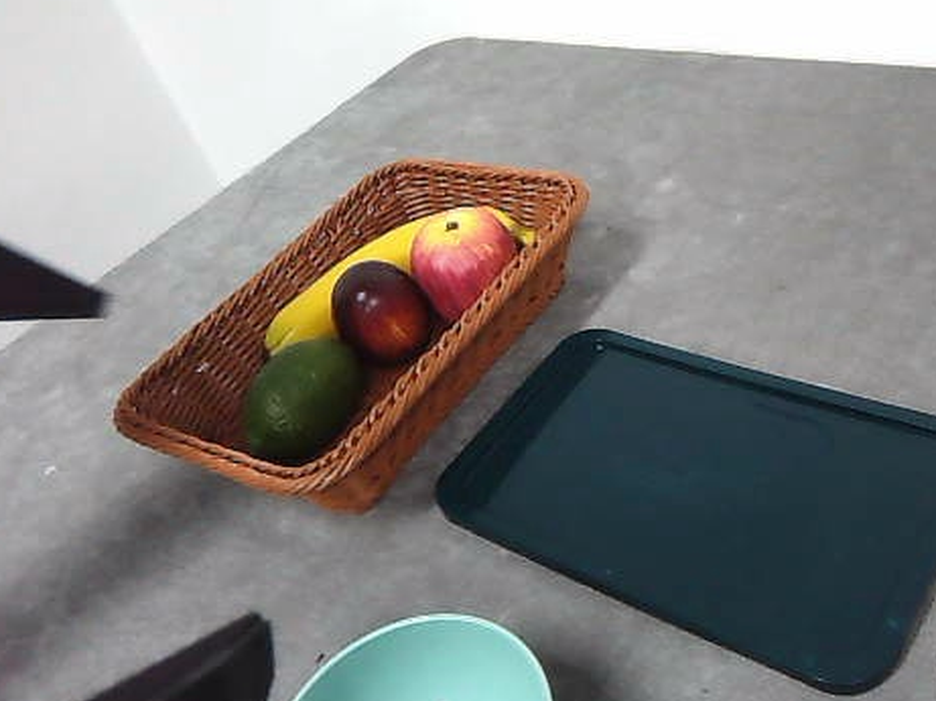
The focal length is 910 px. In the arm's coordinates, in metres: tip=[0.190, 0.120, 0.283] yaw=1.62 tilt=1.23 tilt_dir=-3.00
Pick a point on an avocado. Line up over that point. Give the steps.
Avocado: pixel (301, 399)
Where the gripper would land: below the image
Offset right in the image ≈ -0.234 m
Offset up in the image ≈ 0.336 m
Image right, in the arm's axes = (cos(yaw), sin(yaw)) = (cos(1.62), sin(1.62)) = (-0.049, 0.999)
Image up, in the arm's axes = (-sin(yaw), cos(yaw)) = (-0.999, -0.049)
Move = offset right · image right + offset up · image up = -0.234 · (-0.049, 0.999) + 0.336 · (-0.999, -0.049) = (-0.324, -0.250) m
New position = tip + move = (0.190, 0.120) + (-0.324, -0.250) = (-0.134, -0.130) m
Length of the move = √((-0.324)² + (-0.250)²) = 0.409 m
Lined up already (within 0.02 m)? 0.409 ≥ 0.02, so no
